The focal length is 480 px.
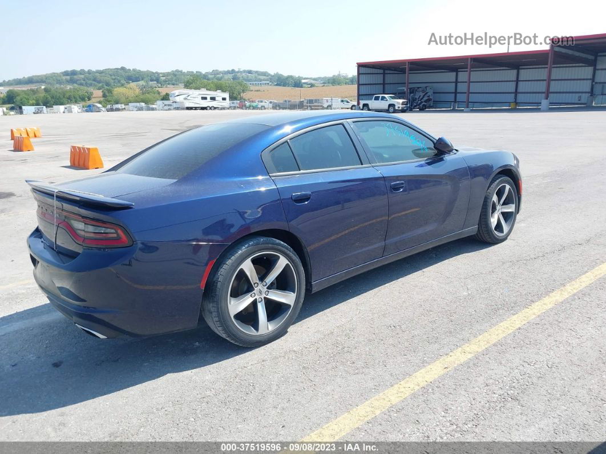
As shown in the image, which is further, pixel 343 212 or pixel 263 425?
pixel 343 212

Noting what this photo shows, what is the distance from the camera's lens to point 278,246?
340cm

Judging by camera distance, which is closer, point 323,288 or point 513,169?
point 323,288

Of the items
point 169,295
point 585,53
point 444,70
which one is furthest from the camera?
point 444,70

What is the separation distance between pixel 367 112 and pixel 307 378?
2.52m

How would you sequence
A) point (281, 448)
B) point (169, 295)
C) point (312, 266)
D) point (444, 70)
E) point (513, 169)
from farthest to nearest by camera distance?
1. point (444, 70)
2. point (513, 169)
3. point (312, 266)
4. point (169, 295)
5. point (281, 448)

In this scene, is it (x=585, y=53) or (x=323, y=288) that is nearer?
(x=323, y=288)

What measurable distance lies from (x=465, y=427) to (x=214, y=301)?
166 cm

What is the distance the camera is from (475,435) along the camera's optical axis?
247cm

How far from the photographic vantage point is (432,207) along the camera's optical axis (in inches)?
177

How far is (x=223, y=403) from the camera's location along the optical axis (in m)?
2.81

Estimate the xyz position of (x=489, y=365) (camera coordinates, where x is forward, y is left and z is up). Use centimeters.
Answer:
(307, -118, -88)

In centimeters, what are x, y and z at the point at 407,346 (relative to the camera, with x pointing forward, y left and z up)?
(335, -73, -83)

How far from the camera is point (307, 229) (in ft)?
11.8

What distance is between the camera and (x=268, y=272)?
3.45 metres

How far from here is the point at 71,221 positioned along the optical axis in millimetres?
3080

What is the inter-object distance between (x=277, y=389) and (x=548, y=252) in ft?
11.8

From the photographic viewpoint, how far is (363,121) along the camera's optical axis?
4.30 metres

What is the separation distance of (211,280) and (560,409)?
2173 mm

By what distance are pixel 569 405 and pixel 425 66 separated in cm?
5216

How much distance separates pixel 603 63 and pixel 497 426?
51548mm

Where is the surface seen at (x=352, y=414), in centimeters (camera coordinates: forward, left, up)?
(267, -27, -103)

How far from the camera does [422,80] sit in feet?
175
